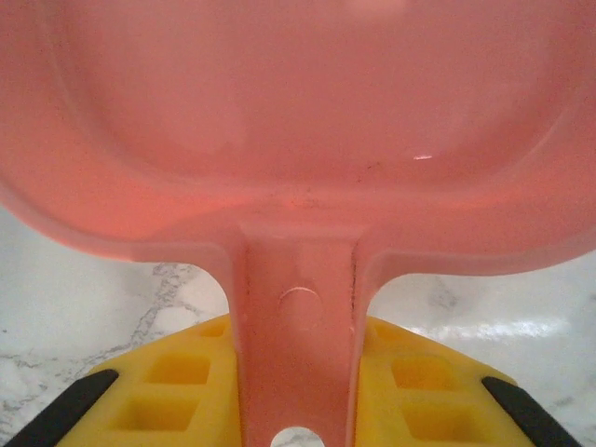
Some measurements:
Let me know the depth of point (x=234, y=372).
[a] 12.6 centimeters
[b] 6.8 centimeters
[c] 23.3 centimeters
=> [b] 6.8 centimeters
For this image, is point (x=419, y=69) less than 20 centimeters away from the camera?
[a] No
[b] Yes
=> [b] Yes
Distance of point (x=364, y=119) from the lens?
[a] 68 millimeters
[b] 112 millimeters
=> [b] 112 millimeters
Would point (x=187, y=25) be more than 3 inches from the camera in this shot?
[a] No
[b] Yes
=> [b] Yes
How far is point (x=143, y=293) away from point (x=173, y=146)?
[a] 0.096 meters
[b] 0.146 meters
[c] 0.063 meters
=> [c] 0.063 meters
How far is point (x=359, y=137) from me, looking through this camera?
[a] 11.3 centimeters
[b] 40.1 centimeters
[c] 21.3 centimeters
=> [a] 11.3 centimeters
